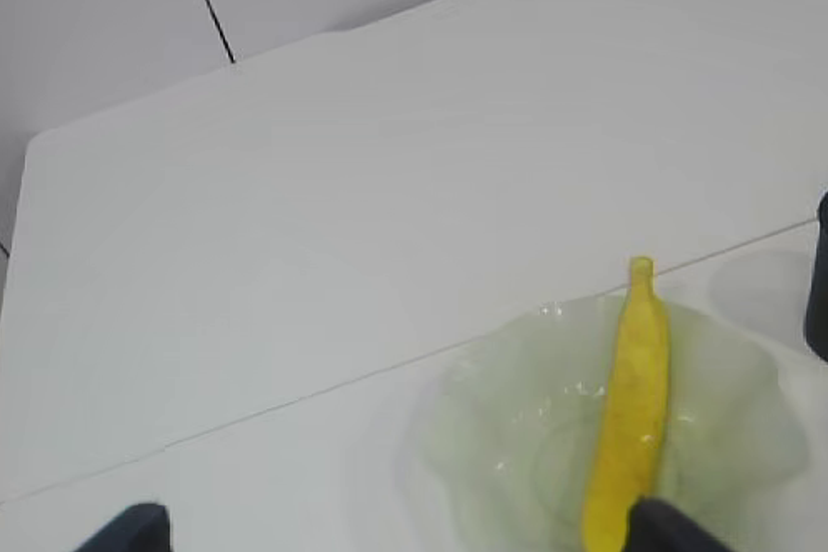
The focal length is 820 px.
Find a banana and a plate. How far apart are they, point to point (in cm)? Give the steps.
Banana: at (628, 416), depth: about 51.5 cm
Plate: at (510, 457), depth: about 55.3 cm
Gap across the image: about 7.5 cm
Depth gap = 55.3 - 51.5 = 3.8 cm
Straight-line distance = sqrt(gap across the image^2 + depth gap^2) = sqrt(7.5^2 + 3.8^2) = 8.4 cm
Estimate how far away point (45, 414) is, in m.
0.710
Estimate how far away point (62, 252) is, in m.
0.869
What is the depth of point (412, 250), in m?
0.735
